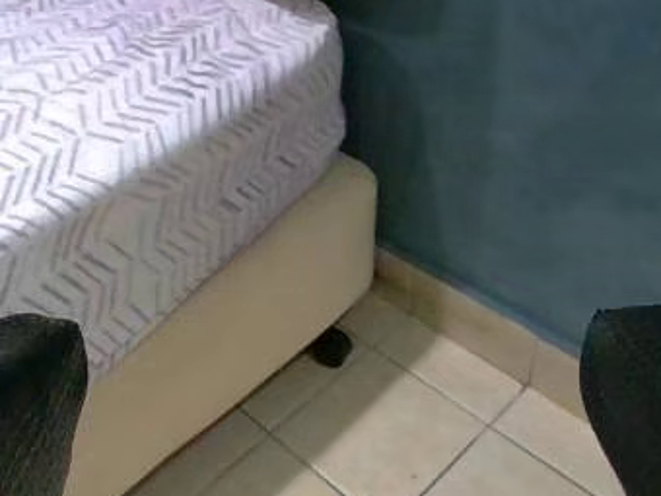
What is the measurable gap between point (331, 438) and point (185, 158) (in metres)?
0.433

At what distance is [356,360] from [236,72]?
1.505ft

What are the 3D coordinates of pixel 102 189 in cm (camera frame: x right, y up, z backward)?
(-18.4, 4.7, -63.2)

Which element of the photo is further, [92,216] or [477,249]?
[477,249]

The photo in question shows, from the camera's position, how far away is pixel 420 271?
3.414 feet

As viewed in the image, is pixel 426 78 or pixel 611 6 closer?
pixel 611 6

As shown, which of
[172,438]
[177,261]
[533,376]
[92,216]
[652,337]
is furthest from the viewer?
[533,376]

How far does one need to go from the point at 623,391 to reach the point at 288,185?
29.03 inches

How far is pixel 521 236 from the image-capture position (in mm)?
887

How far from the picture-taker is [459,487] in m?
0.904

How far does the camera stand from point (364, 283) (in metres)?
1.014

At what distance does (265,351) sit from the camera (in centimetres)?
91.4

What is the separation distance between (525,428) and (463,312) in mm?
163

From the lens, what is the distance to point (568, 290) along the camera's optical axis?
34.78 inches

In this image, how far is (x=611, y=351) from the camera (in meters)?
0.096

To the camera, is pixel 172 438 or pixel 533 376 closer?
pixel 172 438

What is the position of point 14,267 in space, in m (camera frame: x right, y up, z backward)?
(-0.241, -0.015, -0.592)

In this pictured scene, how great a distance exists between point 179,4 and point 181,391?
399mm

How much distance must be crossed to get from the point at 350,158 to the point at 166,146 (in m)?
0.303

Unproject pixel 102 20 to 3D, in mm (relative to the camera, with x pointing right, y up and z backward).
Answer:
(-230, 228, -791)

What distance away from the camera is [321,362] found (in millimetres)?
1046

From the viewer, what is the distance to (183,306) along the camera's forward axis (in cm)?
77.1

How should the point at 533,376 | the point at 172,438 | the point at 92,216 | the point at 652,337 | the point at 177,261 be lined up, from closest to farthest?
1. the point at 652,337
2. the point at 92,216
3. the point at 177,261
4. the point at 172,438
5. the point at 533,376
